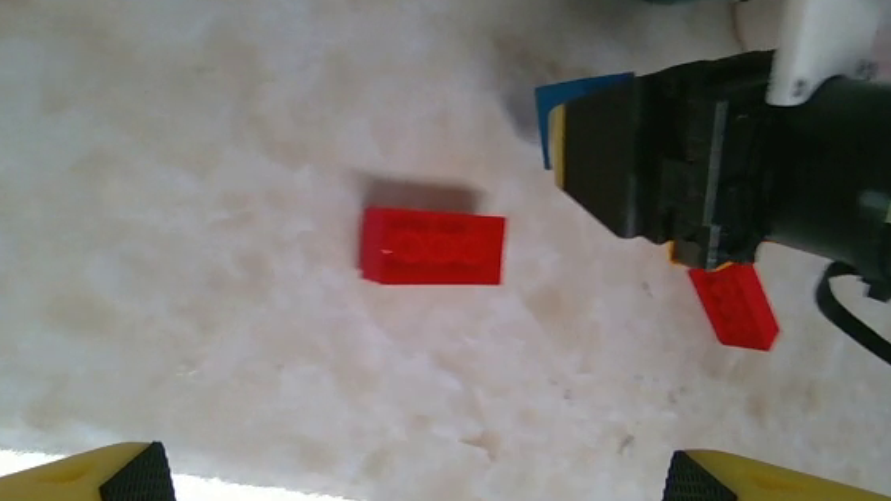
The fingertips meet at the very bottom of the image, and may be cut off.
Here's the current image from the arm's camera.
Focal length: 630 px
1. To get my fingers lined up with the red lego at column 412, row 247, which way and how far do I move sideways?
3 mm left.
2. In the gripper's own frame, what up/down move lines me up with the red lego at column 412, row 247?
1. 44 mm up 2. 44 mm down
2.
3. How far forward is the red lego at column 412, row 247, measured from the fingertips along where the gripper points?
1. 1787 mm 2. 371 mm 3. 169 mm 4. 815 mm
3.
